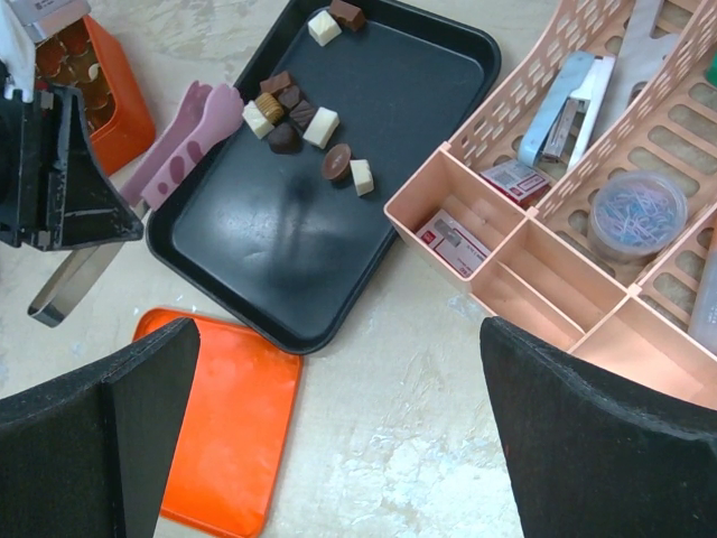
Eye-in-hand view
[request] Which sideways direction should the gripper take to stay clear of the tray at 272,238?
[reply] right
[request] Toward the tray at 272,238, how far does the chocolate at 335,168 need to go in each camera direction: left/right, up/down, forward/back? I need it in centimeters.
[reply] left 6.3 centimetres; down 6.4 centimetres; forward 2.4 centimetres
